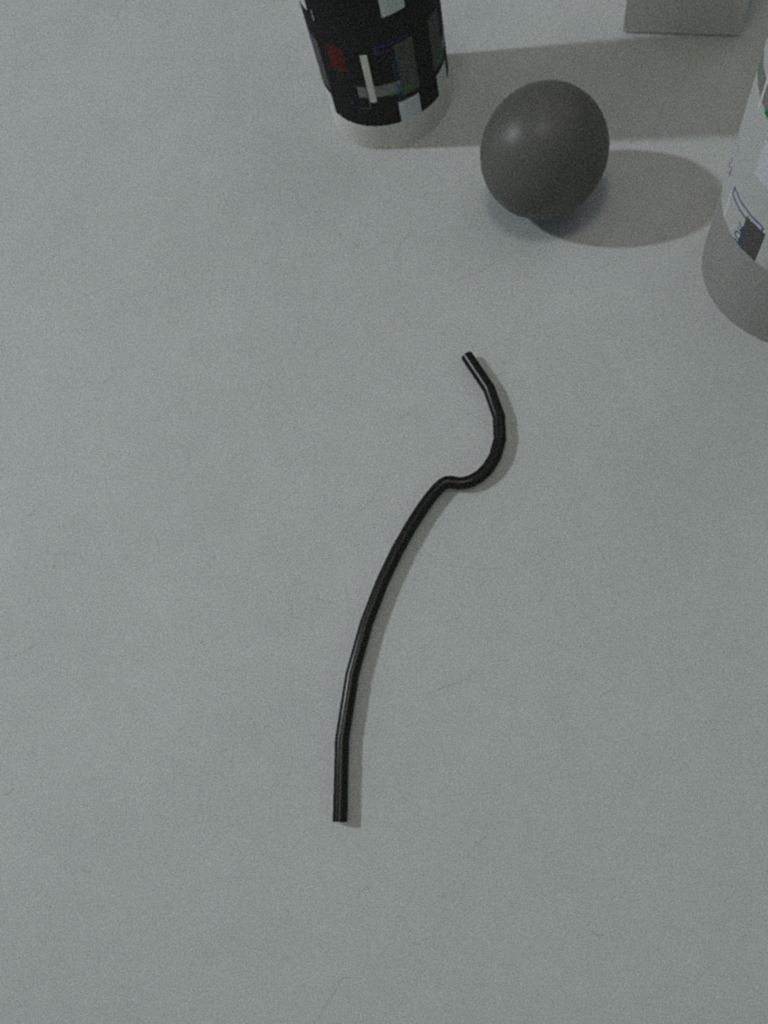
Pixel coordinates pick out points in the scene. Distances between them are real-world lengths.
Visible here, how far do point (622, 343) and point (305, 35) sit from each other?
0.269 m

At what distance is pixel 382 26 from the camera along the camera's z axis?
0.340m

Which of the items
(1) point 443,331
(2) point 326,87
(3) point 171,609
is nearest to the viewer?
(3) point 171,609

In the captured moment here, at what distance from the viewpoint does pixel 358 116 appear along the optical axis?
0.387m

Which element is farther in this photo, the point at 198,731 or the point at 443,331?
the point at 443,331

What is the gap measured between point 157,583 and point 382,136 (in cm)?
24.9

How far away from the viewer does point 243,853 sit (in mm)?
292

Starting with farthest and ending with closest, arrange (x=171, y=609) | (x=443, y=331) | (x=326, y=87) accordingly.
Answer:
(x=326, y=87) > (x=443, y=331) > (x=171, y=609)

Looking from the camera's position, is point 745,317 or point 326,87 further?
point 326,87

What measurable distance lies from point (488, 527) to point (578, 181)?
15.3cm

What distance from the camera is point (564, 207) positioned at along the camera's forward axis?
0.343 metres

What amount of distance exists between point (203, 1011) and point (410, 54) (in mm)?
404

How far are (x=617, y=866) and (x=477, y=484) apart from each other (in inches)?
5.96

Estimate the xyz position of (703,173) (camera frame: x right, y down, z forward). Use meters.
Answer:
(0.149, -0.158, 0.362)

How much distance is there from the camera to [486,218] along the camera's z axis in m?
0.375

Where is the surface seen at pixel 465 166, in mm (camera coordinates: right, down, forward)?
(41, -173, 389)

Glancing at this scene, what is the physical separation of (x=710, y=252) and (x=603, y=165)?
0.060 metres

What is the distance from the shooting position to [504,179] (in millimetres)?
336

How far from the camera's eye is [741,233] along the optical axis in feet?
0.968

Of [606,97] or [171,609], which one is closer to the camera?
[171,609]

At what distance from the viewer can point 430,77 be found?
14.76 inches

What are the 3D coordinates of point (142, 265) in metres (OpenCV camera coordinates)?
(-0.126, -0.128, 0.404)

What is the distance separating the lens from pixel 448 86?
39.7 centimetres
